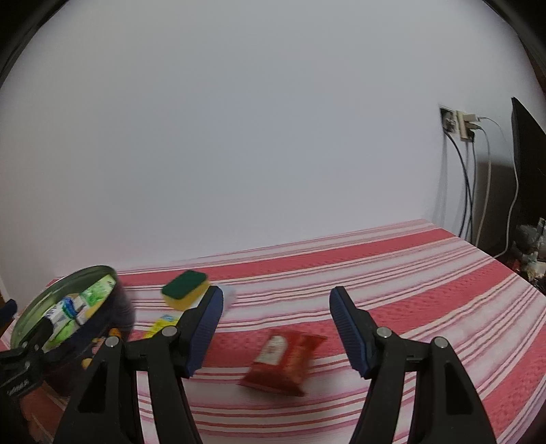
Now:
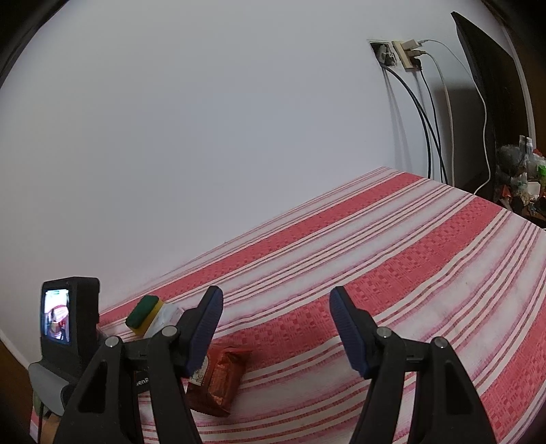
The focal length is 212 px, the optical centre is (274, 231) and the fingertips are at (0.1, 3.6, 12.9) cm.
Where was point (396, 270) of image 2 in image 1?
[411, 308]
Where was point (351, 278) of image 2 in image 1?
[372, 306]
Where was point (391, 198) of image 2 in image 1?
[421, 248]
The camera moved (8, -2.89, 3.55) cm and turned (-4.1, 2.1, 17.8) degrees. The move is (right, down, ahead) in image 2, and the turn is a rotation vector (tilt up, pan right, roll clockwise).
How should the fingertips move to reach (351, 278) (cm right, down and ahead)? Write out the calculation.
In image 1: (372, 306)
Lens distortion: too large to triangulate
Estimated depth ~ 20.6 cm
Right of the camera ~ 8.1 cm
Down from the camera ~ 5.0 cm
From the fingertips = (right, down, depth) - fingertips = (8.1, 5.0, 20.6) - (0.1, 3.6, 12.9) = (8.0, 1.4, 7.7) cm
Would the fingertips close on that exact spot? no
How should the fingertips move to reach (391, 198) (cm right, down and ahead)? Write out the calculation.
In image 1: (421, 248)
Lens distortion: too large to triangulate
Estimated depth ~ 29.9 cm
Right of the camera ~ 18.7 cm
Down from the camera ~ -5.2 cm
From the fingertips = (right, down, depth) - fingertips = (18.7, -5.2, 29.9) - (0.1, 3.6, 12.9) = (18.6, -8.8, 17.0) cm
Would the fingertips close on that exact spot? no
